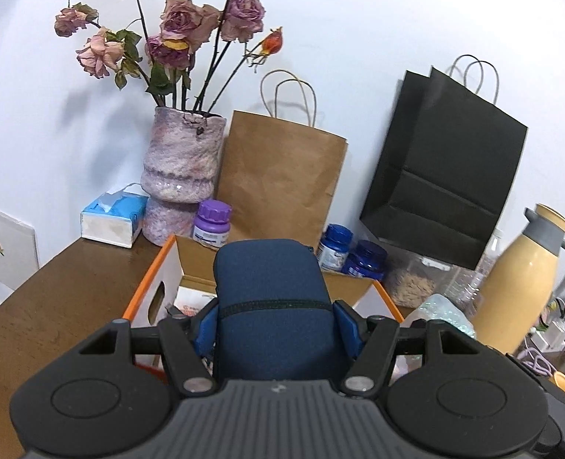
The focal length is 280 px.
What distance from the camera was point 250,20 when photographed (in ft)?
0.879

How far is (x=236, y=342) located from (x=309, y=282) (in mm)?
49

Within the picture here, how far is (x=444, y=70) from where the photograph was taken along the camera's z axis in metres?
0.435

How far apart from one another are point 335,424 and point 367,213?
0.501 meters

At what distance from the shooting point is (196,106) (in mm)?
371

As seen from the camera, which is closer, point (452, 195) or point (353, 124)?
point (452, 195)

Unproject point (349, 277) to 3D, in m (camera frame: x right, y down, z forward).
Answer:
(0.106, 0.075, 0.422)

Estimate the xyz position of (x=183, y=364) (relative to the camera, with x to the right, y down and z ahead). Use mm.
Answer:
(-27, 37, 66)

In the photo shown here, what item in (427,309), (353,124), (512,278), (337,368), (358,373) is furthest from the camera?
(353,124)

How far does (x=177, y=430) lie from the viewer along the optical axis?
1.58 inches

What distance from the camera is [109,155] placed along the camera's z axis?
1.667 feet

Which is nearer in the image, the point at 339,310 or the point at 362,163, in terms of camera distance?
the point at 339,310

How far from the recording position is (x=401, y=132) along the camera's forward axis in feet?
1.422

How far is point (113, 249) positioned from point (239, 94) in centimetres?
35.9

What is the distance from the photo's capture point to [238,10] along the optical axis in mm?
255

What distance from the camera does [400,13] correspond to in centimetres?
39.3

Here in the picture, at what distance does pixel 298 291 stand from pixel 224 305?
3.7cm

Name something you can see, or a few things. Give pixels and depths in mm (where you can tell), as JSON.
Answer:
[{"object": "black paper bag", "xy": [440, 167], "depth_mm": 411}, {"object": "yellow mug", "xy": [564, 387]}, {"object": "brown paper bag", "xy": [281, 182], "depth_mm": 459}, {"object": "tissue box", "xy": [112, 219], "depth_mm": 393}, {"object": "open orange-and-white box", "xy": [152, 285], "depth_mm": 272}, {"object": "navy blue fabric pouch", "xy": [270, 282], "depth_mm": 138}]
